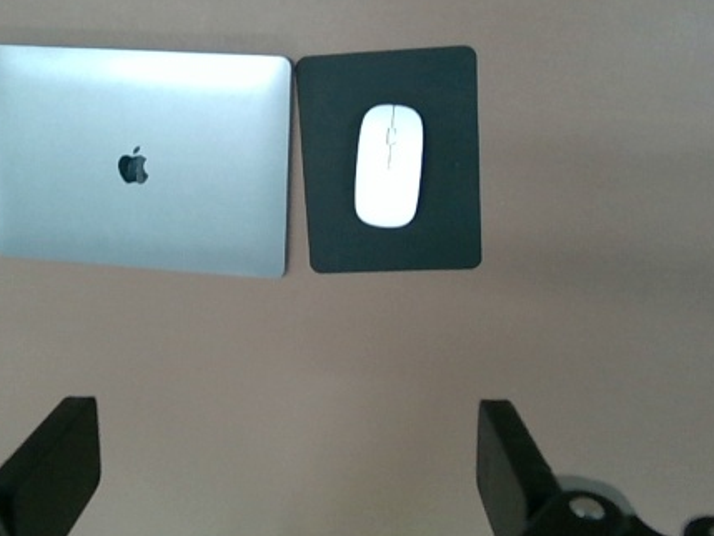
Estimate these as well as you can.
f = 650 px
Where does the white mouse sit laterally compared with the fingertips in m? Answer in JSON. Count left as positive.
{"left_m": -0.068}
Would moving the gripper 0.22 meters in its pointing direction leave it still before the white mouse? Answer in JSON.
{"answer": true}
